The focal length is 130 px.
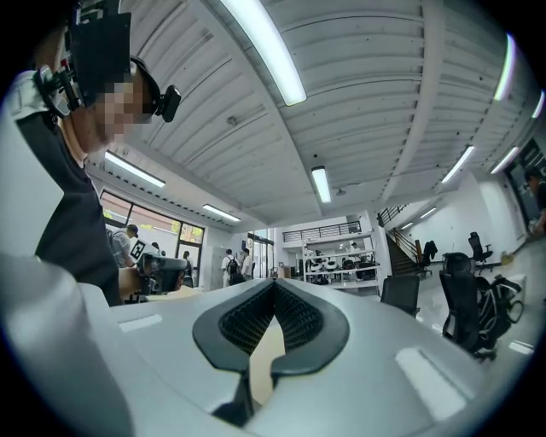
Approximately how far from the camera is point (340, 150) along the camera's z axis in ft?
5.939

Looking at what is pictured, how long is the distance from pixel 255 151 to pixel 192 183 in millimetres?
1403

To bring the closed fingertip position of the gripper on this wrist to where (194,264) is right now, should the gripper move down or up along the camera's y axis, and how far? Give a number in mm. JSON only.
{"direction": "down", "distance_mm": 1697}

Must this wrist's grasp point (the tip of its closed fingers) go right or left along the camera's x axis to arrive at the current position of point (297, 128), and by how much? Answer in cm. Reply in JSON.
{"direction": "right", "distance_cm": 31.8}

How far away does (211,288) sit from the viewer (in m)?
3.654

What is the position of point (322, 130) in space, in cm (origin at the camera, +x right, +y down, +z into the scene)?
(66.9, -116.6, 150.0)

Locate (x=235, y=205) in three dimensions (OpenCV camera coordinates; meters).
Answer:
(-1.009, -0.280, 3.335)

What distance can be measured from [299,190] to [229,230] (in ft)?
12.403

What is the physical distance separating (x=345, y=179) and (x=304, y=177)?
1.076m

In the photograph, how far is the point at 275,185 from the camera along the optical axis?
275.0cm

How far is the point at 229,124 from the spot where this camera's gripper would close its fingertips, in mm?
1831

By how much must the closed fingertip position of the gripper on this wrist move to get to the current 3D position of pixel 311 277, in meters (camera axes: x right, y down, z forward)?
(1.127, 1.777, 3.384)

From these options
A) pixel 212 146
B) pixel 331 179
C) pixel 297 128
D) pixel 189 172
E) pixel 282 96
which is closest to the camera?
pixel 282 96

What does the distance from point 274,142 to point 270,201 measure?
1886mm

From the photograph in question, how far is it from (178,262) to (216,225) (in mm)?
5088

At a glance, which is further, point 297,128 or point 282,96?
point 297,128

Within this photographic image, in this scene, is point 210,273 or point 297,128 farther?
point 210,273

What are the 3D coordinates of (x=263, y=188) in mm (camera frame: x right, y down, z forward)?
(-238, -620, 2839)

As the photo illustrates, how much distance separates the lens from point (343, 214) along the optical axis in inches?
146.79

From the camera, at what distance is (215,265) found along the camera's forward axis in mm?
4028

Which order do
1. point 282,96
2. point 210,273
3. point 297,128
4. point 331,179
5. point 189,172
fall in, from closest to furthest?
point 282,96 < point 297,128 < point 189,172 < point 331,179 < point 210,273

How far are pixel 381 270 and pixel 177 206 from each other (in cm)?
623.2

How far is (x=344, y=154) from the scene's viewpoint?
6.135 ft

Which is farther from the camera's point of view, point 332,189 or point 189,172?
point 332,189

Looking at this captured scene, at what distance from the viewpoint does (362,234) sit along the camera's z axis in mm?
3048

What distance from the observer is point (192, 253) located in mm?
4070

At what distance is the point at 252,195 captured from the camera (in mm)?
3115
